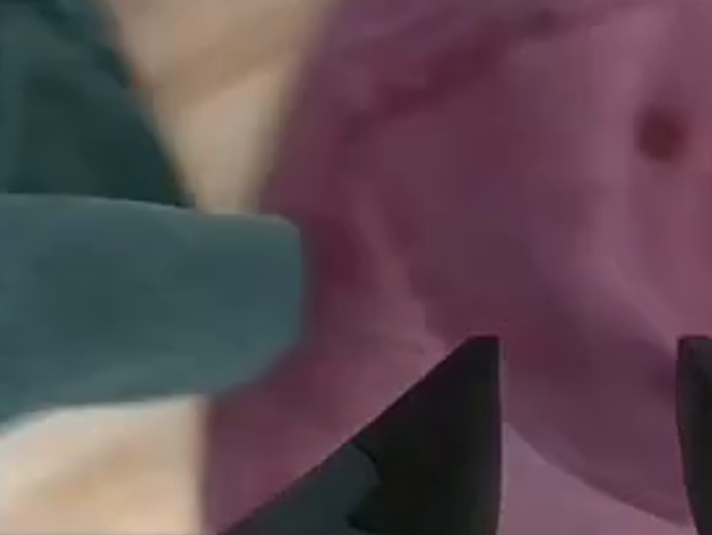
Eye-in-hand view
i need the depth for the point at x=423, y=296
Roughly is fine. 17 centimetres.
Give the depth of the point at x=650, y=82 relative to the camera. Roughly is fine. 17 centimetres.
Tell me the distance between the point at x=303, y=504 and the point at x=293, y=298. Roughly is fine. 5 centimetres.
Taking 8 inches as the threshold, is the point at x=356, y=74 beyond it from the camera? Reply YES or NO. NO.
